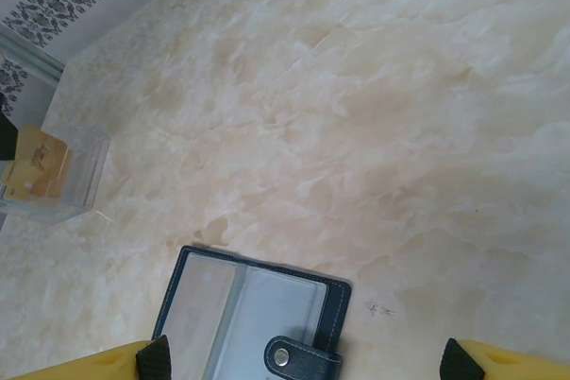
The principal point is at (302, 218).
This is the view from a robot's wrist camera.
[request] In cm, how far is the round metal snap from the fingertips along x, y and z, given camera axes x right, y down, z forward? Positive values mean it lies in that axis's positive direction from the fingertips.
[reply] -1.2, 4.2, 11.5
